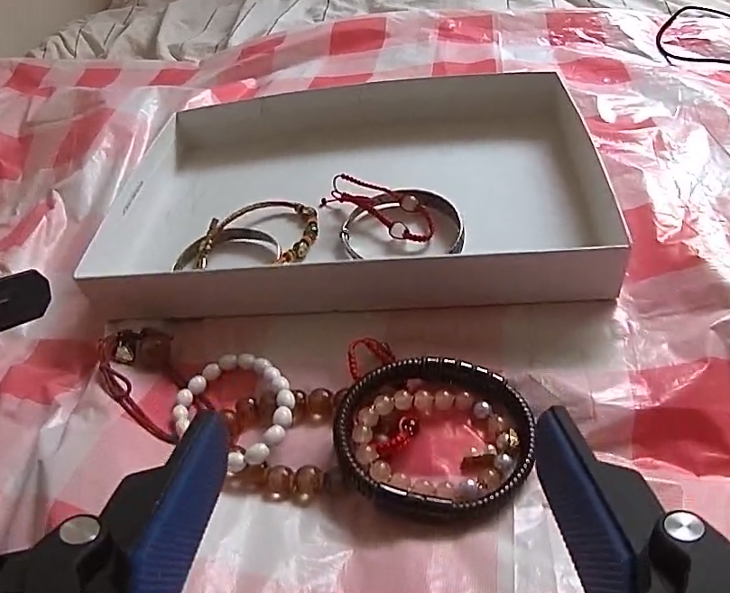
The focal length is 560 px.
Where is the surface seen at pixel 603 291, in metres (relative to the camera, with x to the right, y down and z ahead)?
(0.115, -0.002, 0.251)

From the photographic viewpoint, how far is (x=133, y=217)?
1.126ft

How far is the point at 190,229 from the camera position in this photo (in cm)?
34.5

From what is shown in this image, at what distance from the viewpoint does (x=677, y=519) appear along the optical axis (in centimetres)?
7.1

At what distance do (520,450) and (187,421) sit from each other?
0.14 meters

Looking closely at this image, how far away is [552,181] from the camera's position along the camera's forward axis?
32.3 centimetres

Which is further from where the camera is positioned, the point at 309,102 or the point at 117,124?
the point at 117,124

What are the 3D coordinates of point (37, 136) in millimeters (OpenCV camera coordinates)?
(-318, -152, 454)

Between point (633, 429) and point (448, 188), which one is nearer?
point (633, 429)

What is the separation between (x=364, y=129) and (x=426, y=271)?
17.9cm

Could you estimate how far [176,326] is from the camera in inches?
11.43

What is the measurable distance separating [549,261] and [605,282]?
0.107 ft

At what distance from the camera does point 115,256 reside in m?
0.32

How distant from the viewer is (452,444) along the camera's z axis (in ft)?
0.71

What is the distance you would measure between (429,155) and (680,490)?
25.8 cm

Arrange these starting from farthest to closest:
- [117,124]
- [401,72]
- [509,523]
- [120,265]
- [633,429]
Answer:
[401,72] → [117,124] → [120,265] → [633,429] → [509,523]

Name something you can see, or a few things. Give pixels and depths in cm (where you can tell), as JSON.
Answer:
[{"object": "white cardboard tray", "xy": [595, 180], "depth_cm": 28.3}, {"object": "stiff black beaded bangle", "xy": [434, 440]}]

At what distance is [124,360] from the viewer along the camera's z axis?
270 mm
